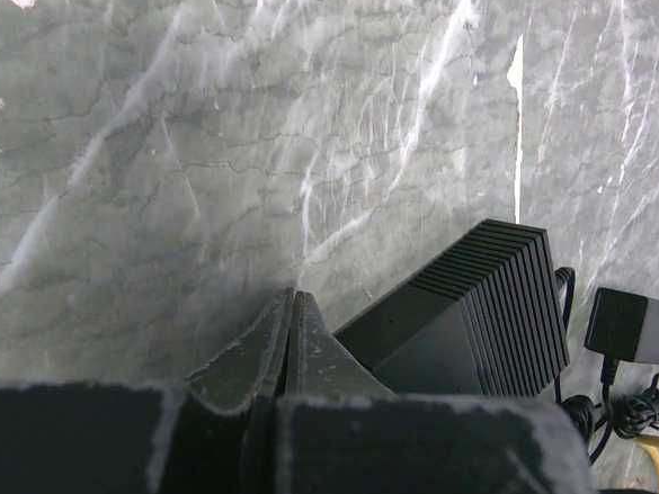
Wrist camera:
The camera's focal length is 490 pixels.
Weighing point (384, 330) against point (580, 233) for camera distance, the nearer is point (384, 330).
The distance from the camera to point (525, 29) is 20.1 cm.
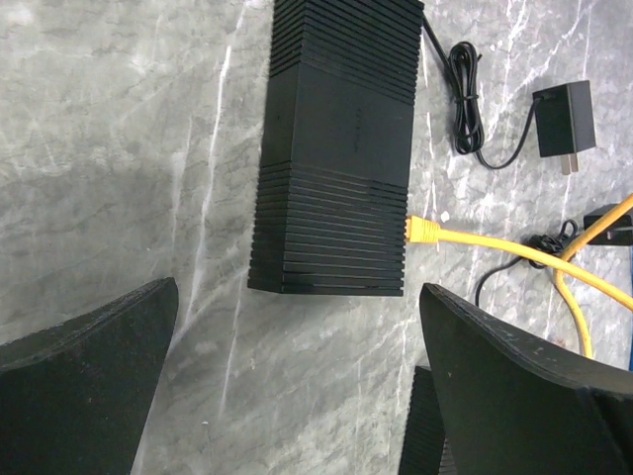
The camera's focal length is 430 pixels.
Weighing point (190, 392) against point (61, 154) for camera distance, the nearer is point (61, 154).
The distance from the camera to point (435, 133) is 24.9 cm.
